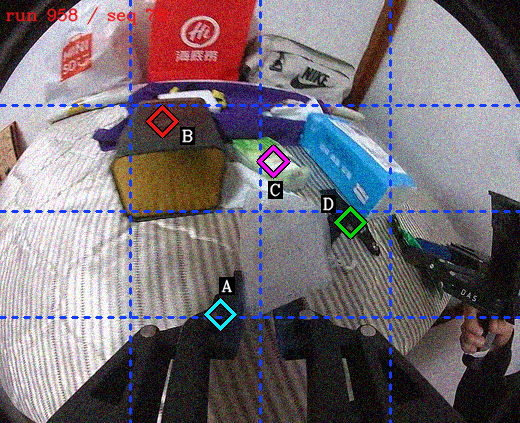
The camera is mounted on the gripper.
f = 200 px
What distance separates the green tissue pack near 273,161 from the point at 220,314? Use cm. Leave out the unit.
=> 15.3
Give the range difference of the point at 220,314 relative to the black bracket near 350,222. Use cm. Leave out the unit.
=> -11.9
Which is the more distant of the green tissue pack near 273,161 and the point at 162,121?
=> green tissue pack near 273,161
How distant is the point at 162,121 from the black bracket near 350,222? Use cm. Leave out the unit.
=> 20.4
